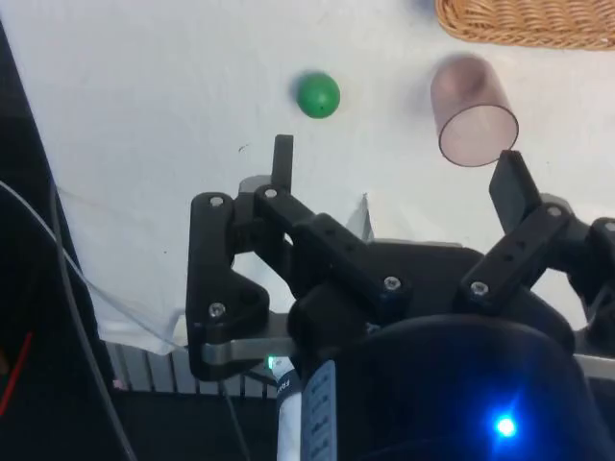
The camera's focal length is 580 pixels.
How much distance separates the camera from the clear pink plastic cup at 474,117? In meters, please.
0.542 metres.
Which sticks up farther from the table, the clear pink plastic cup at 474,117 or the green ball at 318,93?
The clear pink plastic cup.
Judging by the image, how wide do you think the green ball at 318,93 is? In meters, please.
0.040 metres.
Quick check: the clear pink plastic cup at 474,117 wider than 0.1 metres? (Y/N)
N.
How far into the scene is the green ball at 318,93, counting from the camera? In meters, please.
0.564 metres.
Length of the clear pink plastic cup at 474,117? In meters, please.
0.110 metres.
